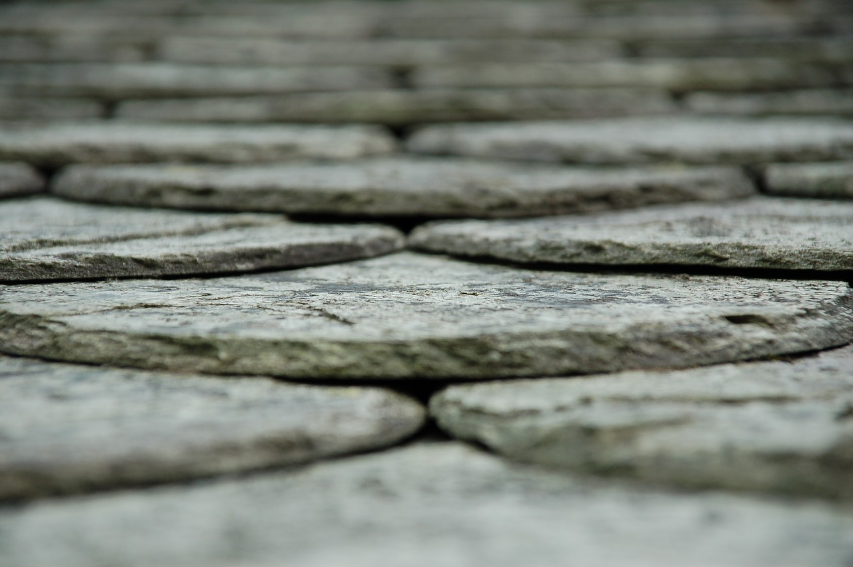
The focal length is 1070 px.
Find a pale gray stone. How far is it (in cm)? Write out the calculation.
Location: (399, 188)
Endpoints: (51, 188), (752, 188)
Apparent span = 752 - 51 = 701 px
Real span ~ 20.0 cm
Distance = focal length * real span / apparent span = 1070 * 20.0 / 701 = 30.5 cm
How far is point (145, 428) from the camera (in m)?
0.199
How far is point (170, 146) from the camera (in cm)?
33.7
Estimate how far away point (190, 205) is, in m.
0.304
